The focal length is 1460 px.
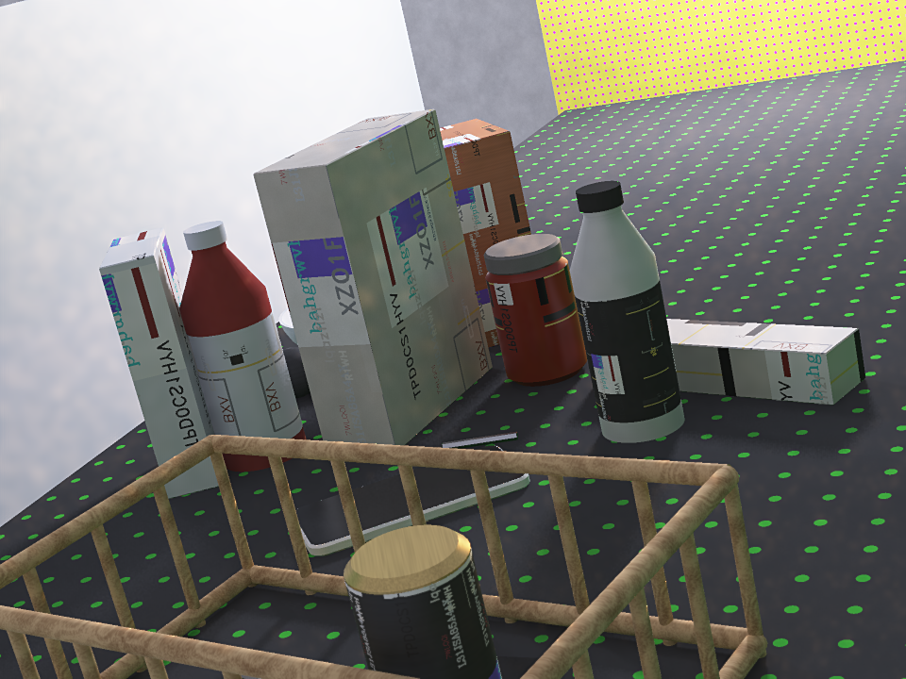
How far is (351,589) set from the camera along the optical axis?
58.5 centimetres

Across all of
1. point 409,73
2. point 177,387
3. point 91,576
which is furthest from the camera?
point 409,73

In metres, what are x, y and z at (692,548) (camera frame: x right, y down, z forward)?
(0.106, 0.092, 0.647)

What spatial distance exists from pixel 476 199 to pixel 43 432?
575 mm

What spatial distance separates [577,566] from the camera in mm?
754

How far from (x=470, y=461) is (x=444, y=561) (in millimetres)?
187

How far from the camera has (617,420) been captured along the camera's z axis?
99.0 cm

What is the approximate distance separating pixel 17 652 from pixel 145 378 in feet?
1.198

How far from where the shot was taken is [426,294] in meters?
1.112

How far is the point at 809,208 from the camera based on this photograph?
1448 mm

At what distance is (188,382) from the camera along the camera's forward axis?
1.055m

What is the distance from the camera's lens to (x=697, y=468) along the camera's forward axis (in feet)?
2.257

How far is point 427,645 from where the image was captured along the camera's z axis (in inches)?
22.76

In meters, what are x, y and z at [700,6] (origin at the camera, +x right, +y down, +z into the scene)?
(0.365, -0.491, 2.151)

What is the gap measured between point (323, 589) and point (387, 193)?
1.074 ft

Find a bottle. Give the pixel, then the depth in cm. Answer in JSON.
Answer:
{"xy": [236, 347], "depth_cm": 106.6}

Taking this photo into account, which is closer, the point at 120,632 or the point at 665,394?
the point at 120,632

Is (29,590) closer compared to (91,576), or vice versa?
(29,590)
